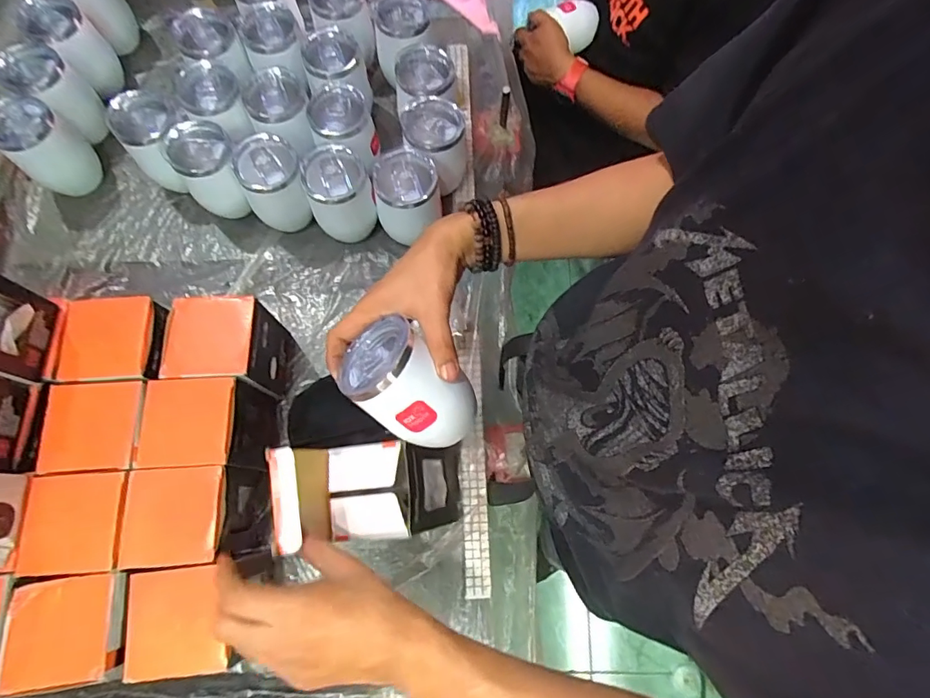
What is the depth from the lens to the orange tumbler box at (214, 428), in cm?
55.4
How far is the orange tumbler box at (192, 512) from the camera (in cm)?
52.3
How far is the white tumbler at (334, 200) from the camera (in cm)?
64.5
